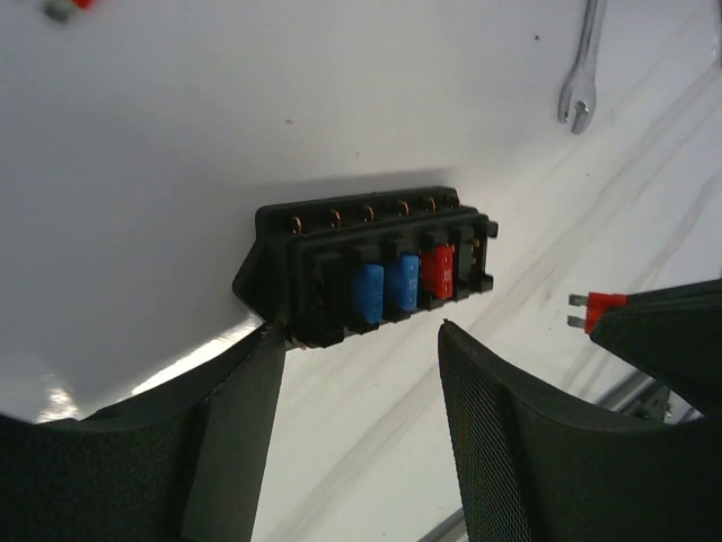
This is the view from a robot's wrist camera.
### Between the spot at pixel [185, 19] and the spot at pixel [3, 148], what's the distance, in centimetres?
about 5.7 cm

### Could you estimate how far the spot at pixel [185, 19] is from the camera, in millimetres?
about 122 mm

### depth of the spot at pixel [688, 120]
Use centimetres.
about 36.4 cm

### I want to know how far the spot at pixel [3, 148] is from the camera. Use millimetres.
about 105 mm

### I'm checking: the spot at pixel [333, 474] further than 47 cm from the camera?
no

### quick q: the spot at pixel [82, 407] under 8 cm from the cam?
no

